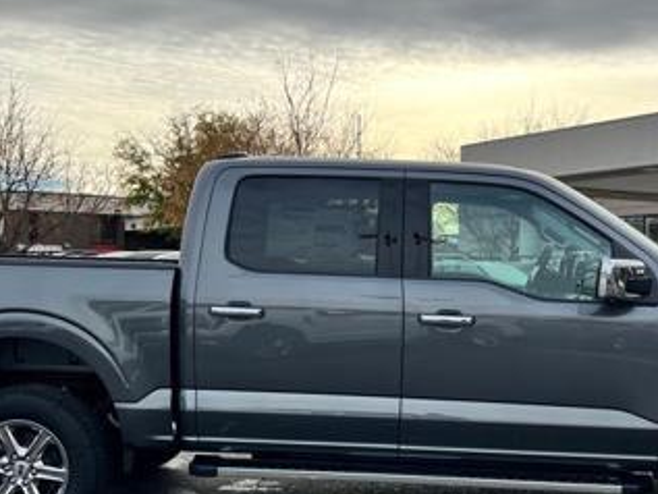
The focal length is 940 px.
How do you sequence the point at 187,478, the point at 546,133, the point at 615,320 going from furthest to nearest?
the point at 546,133 → the point at 187,478 → the point at 615,320

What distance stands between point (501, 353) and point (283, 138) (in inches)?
923

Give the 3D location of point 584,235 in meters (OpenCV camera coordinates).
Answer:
(1.34, -0.06, 4.89)

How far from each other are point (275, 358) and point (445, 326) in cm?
90

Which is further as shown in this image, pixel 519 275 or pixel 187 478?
pixel 187 478

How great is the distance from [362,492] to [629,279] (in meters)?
2.53

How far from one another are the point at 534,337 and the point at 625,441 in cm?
72

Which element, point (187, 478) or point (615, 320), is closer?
point (615, 320)

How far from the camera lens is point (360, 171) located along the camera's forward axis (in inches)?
202

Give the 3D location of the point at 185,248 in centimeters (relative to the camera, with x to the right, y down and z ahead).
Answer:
(-77, 1, 510)

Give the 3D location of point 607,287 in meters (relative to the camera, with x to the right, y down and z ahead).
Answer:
(1.39, 0.20, 4.64)

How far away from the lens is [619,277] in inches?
182

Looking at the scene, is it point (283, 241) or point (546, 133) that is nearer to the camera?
point (283, 241)

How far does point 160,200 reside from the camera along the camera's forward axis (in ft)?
150

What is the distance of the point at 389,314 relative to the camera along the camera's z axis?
15.8 feet

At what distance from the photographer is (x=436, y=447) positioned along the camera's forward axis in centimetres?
484

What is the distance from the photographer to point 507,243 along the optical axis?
494 centimetres

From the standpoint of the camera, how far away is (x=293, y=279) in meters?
4.96

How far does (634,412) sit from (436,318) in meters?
1.12

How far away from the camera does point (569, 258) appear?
192 inches

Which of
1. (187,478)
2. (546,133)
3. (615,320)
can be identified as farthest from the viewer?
(546,133)

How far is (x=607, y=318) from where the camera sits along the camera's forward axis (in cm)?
473

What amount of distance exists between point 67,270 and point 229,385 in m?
1.05
